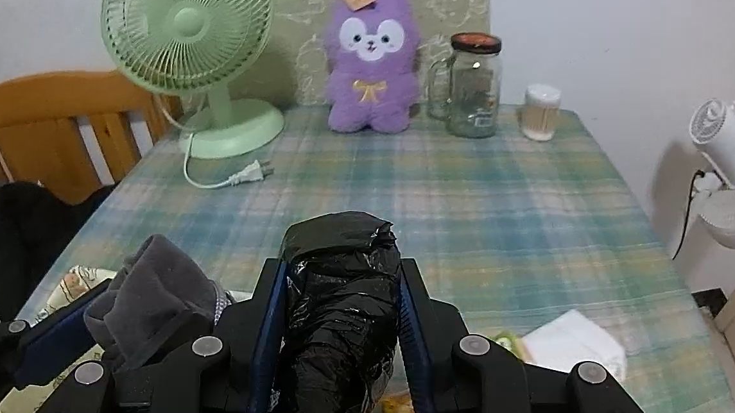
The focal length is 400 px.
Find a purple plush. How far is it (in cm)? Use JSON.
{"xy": [373, 61], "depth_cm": 52.9}
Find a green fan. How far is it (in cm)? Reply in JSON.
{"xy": [195, 51], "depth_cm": 43.1}
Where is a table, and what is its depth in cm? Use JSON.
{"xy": [471, 192], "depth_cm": 44.4}
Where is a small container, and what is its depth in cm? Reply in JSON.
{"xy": [540, 113], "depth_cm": 50.9}
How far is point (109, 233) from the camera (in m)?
0.427
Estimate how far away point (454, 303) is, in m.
0.318
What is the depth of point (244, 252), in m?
0.391
